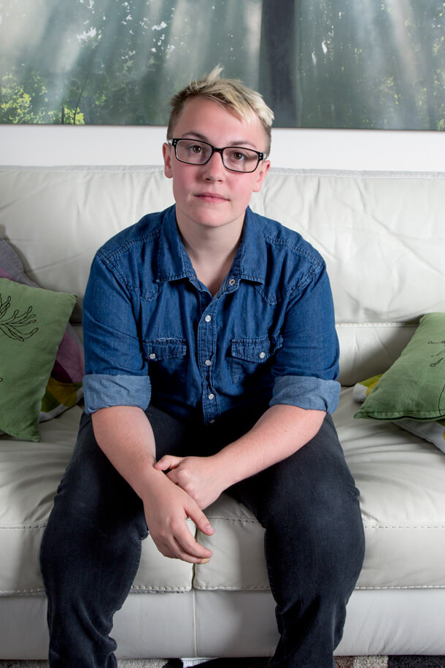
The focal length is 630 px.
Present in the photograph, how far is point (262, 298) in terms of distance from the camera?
120cm

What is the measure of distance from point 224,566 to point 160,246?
0.59 meters

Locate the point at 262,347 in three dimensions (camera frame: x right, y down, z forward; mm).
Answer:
(77, 25, 1213)

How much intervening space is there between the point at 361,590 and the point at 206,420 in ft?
1.38

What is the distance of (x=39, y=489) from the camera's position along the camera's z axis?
1.15 m

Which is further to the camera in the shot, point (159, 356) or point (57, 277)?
point (57, 277)

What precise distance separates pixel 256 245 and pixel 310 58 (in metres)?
0.94

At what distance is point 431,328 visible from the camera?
1490 mm

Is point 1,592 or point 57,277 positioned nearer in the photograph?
point 1,592

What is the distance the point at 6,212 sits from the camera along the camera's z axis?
1608 mm

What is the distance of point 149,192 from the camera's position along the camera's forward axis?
1.61 m

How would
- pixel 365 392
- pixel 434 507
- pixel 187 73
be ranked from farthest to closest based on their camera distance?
pixel 187 73
pixel 365 392
pixel 434 507

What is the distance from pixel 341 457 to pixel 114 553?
43cm

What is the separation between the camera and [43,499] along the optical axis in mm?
1120

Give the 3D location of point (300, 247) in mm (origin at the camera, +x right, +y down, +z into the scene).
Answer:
(156, -171, 1237)

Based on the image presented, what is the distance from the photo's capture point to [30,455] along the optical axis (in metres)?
1.27

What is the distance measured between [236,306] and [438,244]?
698mm

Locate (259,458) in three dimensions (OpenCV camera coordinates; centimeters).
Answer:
(6, 21, 105)

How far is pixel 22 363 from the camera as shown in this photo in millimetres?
1387

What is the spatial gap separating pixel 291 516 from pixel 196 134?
0.67 metres

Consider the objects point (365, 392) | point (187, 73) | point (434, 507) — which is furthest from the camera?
point (187, 73)

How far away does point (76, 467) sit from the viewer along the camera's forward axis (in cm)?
111

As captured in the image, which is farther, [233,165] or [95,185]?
[95,185]
